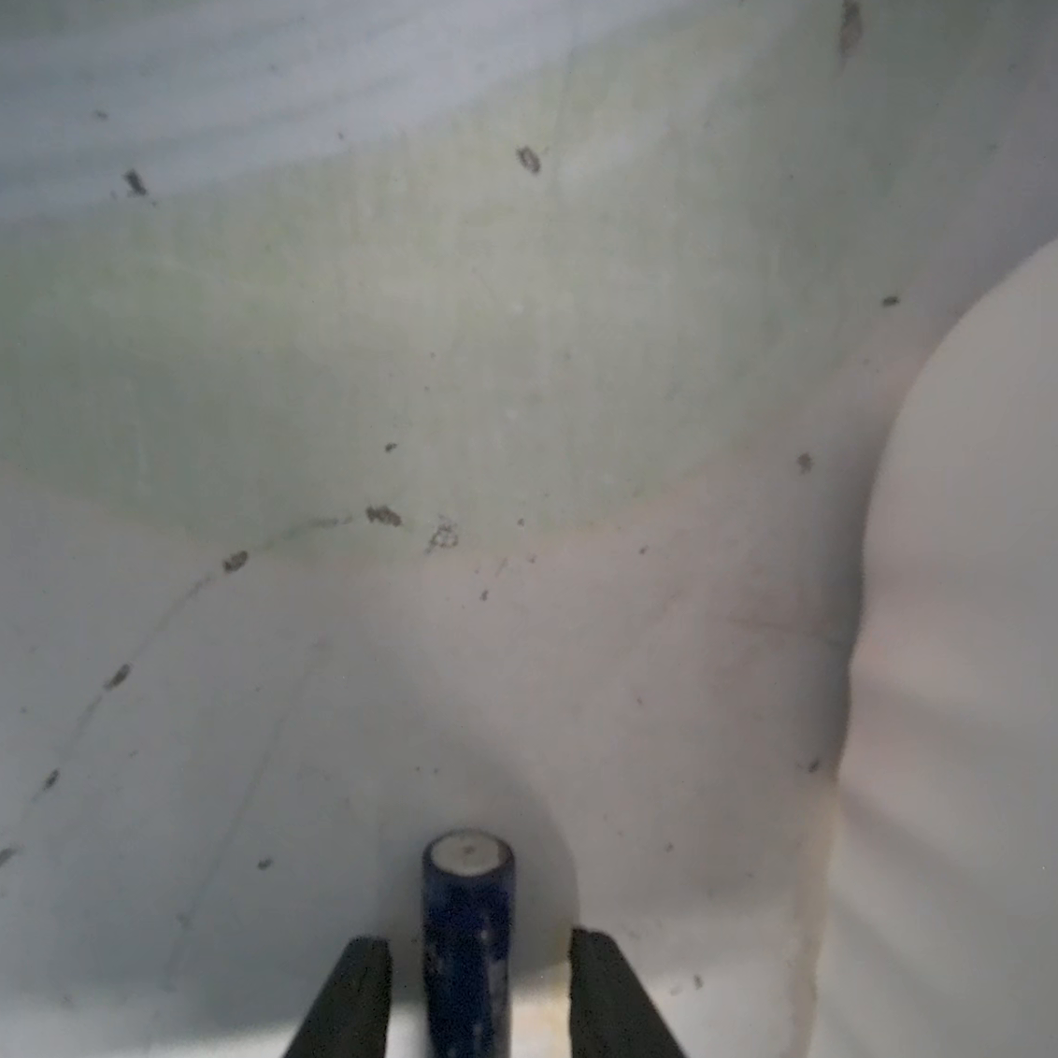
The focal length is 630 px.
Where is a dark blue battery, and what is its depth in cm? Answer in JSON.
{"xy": [470, 865], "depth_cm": 8.7}
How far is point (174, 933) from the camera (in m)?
0.092
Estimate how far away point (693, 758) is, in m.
0.096
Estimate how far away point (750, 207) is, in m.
0.085
